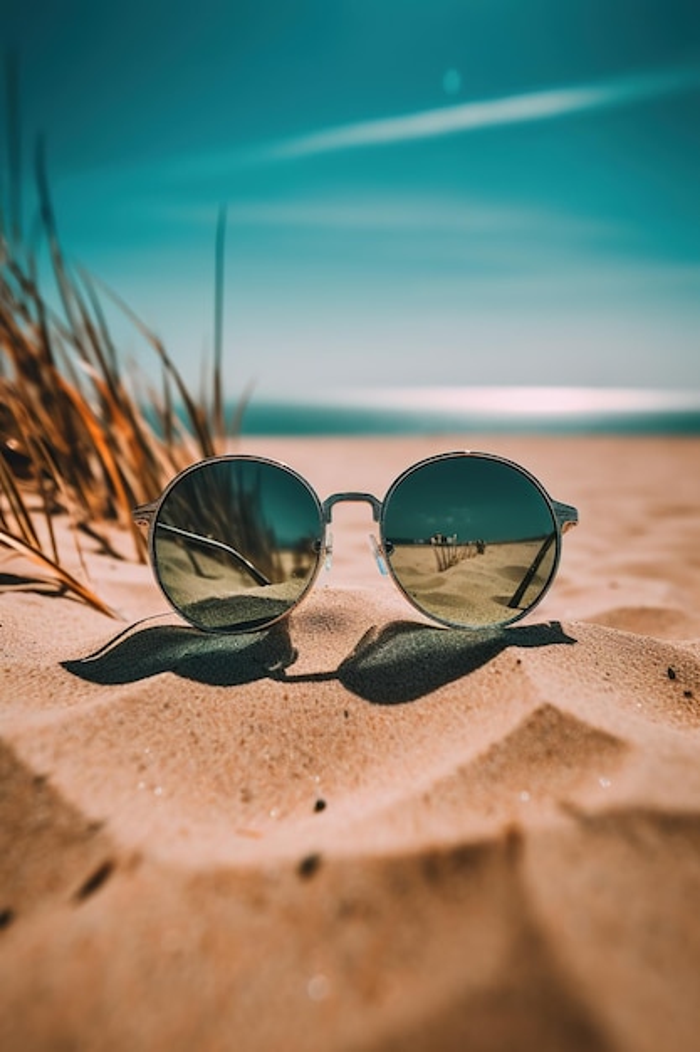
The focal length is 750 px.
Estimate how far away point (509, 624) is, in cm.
23.2
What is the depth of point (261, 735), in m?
0.18
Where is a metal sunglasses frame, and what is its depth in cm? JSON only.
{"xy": [378, 548], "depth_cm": 24.7}
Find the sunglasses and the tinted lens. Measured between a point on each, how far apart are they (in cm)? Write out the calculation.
Sunglasses: at (422, 540), depth ≈ 24.8 cm
Tinted lens: at (470, 540), depth ≈ 25.1 cm
Difference across the image ≈ 1.7 cm
Depth difference = 25.1 − 24.8 = 0.3 cm
Distance = √(difference across the image² + depth difference²) = √(1.7² + 0.3²) = 1.7 cm
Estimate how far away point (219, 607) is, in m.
0.24
